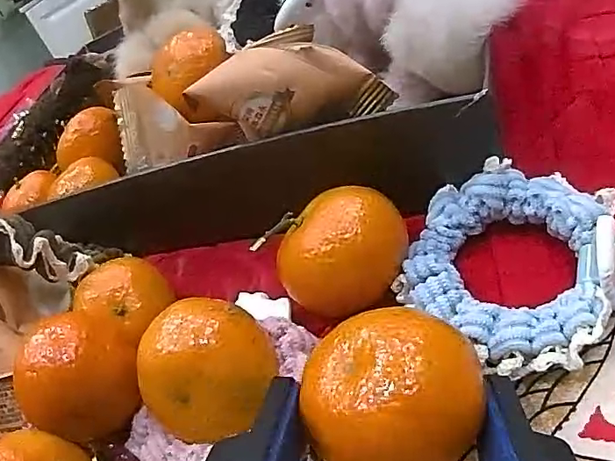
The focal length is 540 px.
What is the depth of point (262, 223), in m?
0.19
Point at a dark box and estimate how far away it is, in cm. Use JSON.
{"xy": [250, 185], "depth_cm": 17.3}
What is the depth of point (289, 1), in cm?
18.3
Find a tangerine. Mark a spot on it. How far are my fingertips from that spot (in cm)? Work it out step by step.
Where the fingertips would meet: pixel (393, 402), depth: about 12.9 cm
Tangerine: pixel (392, 398), depth: about 10.0 cm
Forward = object depth - fingertip depth = 10.0 - 12.9 = -2.9 cm
Right of the fingertips: about 0.0 cm
Down from the fingertips: about -0.9 cm
Distance = sqrt(forward^2 + right^2 + down^2) = sqrt((-2.9)^2 + 0.0^2 + (-0.9)^2) = 3.0 cm
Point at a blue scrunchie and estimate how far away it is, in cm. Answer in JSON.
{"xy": [513, 264], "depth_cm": 14.8}
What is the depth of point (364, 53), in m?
0.18
